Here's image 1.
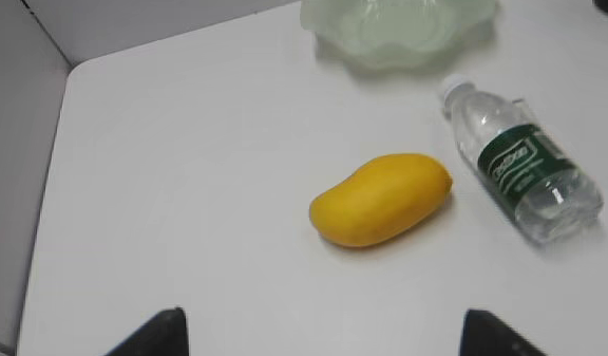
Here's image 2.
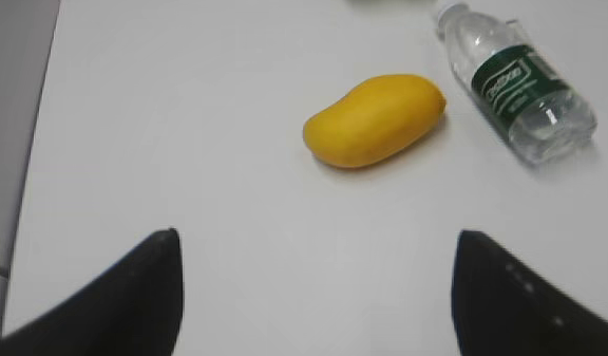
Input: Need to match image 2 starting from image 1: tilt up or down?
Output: down
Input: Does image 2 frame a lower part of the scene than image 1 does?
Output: yes
